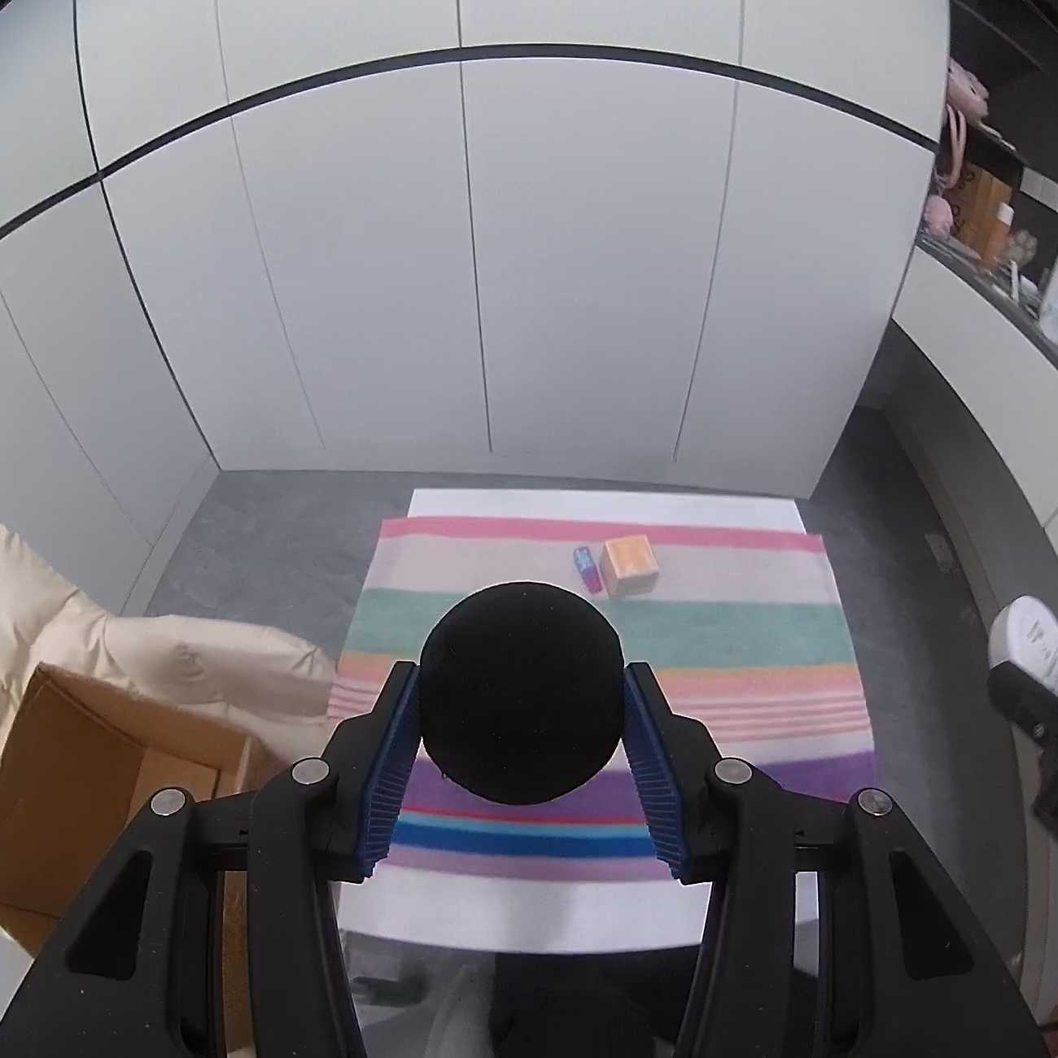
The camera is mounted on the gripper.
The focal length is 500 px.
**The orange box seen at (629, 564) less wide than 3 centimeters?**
no

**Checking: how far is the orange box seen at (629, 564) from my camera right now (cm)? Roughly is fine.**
Seen from the camera, the orange box seen at (629, 564) lies at a depth of 54 centimeters.

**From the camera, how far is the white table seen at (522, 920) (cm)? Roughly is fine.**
In this image, the depth of the white table seen at (522, 920) is roughly 36 centimeters.

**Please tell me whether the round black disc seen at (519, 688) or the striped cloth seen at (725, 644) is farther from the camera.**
Of the round black disc seen at (519, 688) and the striped cloth seen at (725, 644), the one farther from the camera is the striped cloth.

